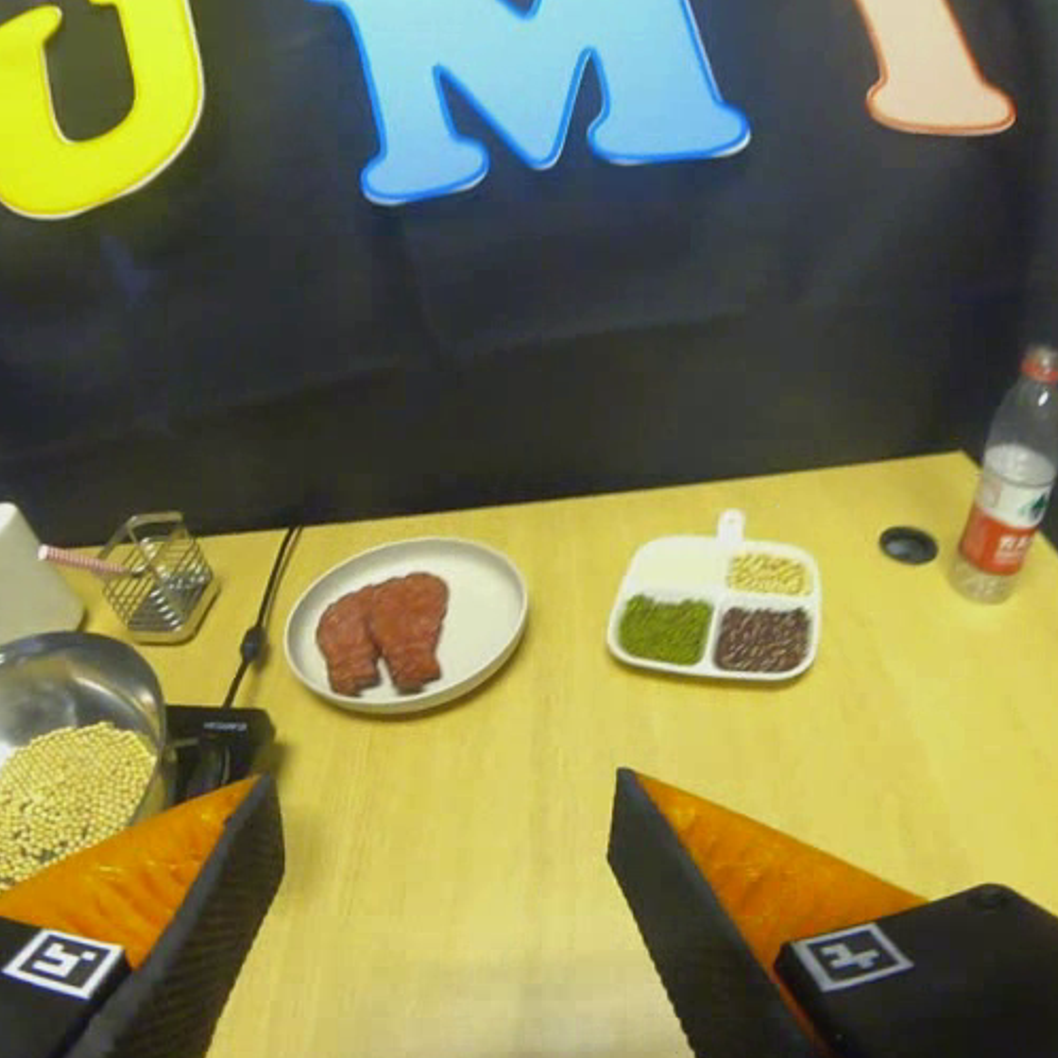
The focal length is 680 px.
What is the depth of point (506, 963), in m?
0.29
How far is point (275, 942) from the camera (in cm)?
32.2
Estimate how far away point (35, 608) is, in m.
0.58
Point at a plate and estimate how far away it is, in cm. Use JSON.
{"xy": [483, 625], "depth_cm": 54.7}
